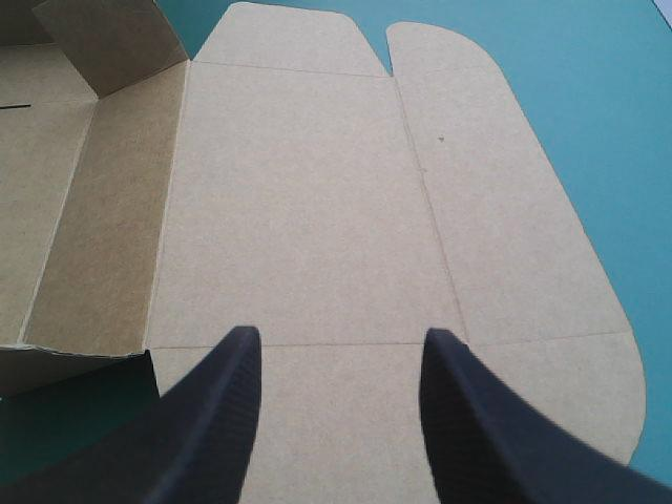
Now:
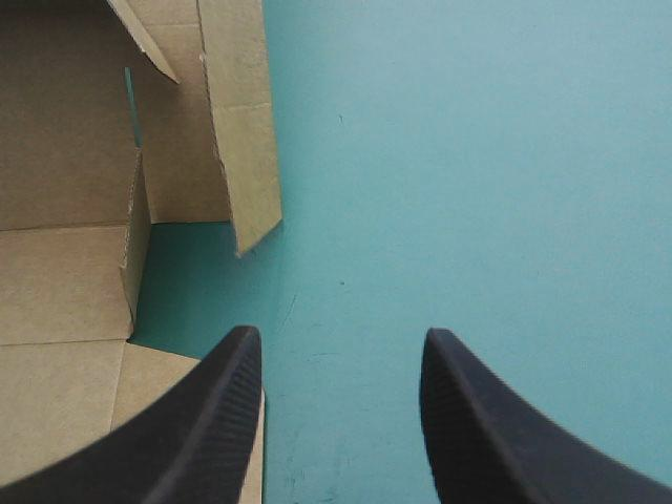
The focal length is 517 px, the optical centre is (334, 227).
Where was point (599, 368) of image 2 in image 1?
[571, 256]
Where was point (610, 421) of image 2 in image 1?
[585, 299]
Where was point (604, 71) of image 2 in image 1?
[562, 26]
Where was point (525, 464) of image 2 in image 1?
on the gripper
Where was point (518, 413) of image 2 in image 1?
on the gripper
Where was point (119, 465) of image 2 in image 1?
on the gripper
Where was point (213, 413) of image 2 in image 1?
on the gripper
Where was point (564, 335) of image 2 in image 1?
[536, 231]
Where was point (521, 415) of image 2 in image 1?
on the gripper
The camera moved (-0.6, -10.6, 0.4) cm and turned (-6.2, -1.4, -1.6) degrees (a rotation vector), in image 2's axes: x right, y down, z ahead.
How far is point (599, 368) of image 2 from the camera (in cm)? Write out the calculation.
Match in image 1: (571, 256)
Lens distortion: small
With the camera's turn undone = (571, 256) rotated by (6.2, 1.4, 1.6) degrees = (586, 207)
Disparity in y = 207 - 368 = -161 px
Pixels from centre = 207 - 227 = -20 px
Depth = (focal length * move down - pixels from centre * move ahead) / disparity = (517 * (-10.6) - (-20) * 0.4) / (-161) = (-5480.2 - (-8)) / (-161) = -5472.2 / (-161) = 34.0 cm
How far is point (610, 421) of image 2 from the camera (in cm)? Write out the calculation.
Match in image 1: (585, 299)
Lens distortion: small
With the camera's turn undone = (585, 299) rotated by (6.2, 1.4, 1.6) degrees = (597, 250)
Disparity in y = 250 - 421 = -171 px
Pixels from centre = 250 - 227 = 23 px
Depth = (focal length * move down - pixels from centre * move ahead) / disparity = (517 * (-10.6) - 23 * 0.4) / (-171) = (-5480.2 - 9.2) / (-171) = -5489.4 / (-171) = 32.1 cm
